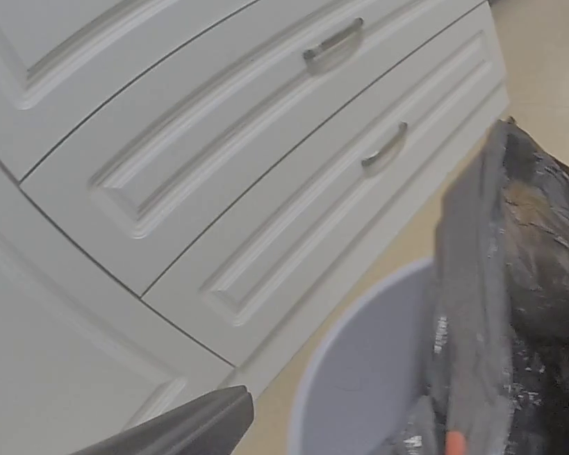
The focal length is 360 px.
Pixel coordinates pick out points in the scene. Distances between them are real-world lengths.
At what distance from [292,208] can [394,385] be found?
0.30m

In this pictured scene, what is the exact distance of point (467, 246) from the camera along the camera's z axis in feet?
0.50

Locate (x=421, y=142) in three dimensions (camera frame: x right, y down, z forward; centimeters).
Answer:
(23.3, -15.2, 58.9)

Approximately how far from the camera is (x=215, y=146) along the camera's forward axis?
435 millimetres

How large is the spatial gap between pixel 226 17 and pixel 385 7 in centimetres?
24.5

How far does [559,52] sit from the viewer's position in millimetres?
751

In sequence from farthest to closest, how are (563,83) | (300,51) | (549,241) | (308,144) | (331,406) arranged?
(563,83)
(308,144)
(300,51)
(331,406)
(549,241)

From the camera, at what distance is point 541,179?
0.534 ft

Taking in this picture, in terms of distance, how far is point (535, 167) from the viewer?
167 mm

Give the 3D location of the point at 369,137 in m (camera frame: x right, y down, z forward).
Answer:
(0.125, -0.140, 0.536)

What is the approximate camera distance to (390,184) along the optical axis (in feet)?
1.91

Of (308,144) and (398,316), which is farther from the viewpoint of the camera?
(308,144)

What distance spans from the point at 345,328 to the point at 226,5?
37.1 centimetres

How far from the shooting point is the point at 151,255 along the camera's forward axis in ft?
1.43

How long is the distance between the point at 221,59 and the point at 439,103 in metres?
0.39

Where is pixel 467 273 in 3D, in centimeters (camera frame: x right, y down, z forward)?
(8.0, 2.1, 14.5)

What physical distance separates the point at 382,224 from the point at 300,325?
21.7 cm

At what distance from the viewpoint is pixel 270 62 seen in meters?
0.43

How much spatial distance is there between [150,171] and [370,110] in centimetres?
31.8

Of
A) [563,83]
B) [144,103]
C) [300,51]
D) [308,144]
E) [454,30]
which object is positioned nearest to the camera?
[144,103]

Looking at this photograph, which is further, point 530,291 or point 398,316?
point 398,316

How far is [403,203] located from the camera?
24.18 inches

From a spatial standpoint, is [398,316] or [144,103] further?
[144,103]
